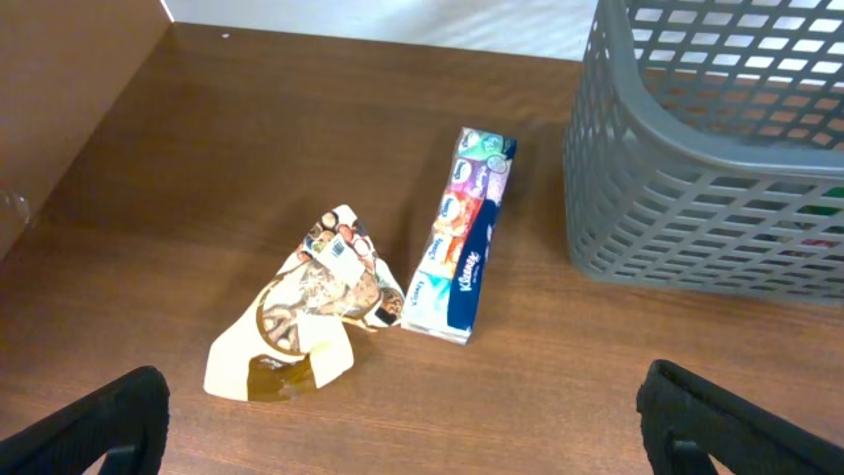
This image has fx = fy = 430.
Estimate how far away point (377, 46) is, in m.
0.712
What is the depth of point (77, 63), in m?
0.586
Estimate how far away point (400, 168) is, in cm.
58.9
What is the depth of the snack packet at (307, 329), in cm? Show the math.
Real size ≈ 19.3 cm
Opposite edges: (247, 400), (375, 251)
Apparent size = √((375 − 247)² + (400 − 251)²) = 196 px
Distance from the camera = focal length × real size / apparent size = 430 × 19.3 / 196 = 42.3 cm
